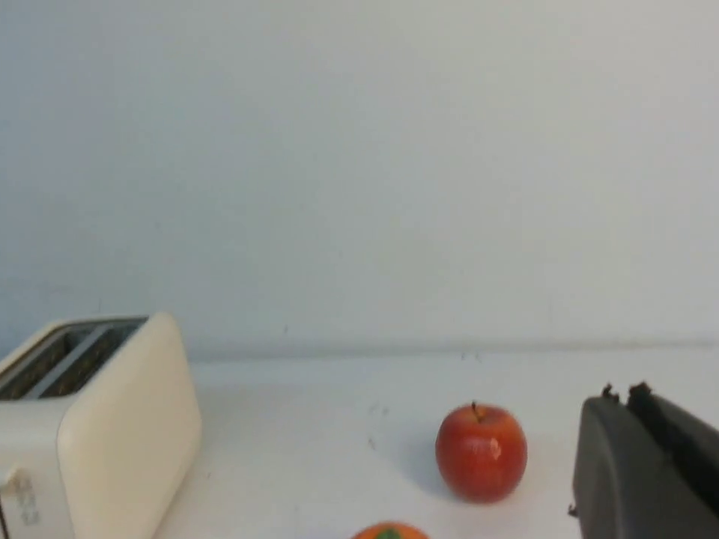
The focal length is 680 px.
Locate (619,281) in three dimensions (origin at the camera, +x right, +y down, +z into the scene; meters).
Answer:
(0.304, 0.015, 0.799)

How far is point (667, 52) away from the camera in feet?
2.304

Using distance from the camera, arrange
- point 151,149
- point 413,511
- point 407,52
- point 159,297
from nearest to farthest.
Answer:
point 413,511
point 407,52
point 151,149
point 159,297

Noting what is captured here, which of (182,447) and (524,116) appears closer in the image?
(182,447)

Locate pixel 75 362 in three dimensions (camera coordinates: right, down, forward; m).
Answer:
(-0.235, 0.077, 0.562)

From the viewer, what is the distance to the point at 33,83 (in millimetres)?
812

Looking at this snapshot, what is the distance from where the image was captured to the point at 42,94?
2.678ft

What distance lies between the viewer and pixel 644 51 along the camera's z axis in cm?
70.5

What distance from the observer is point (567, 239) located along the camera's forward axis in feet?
2.594

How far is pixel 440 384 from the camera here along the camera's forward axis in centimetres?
79.2

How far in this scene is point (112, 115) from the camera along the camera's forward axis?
0.816 meters

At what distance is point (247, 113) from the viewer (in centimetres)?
79.2

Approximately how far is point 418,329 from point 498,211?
0.182 m

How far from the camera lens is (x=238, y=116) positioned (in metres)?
0.794

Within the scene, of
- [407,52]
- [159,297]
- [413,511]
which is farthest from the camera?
[159,297]

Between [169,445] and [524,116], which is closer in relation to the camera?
[169,445]

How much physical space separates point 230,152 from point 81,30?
21.2 cm

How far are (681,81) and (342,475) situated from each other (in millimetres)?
528

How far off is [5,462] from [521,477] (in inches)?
15.70

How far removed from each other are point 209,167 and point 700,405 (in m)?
0.602

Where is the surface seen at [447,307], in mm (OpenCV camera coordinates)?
(110, 47, 845)

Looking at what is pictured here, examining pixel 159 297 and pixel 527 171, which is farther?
pixel 159 297

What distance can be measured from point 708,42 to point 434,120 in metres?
0.284
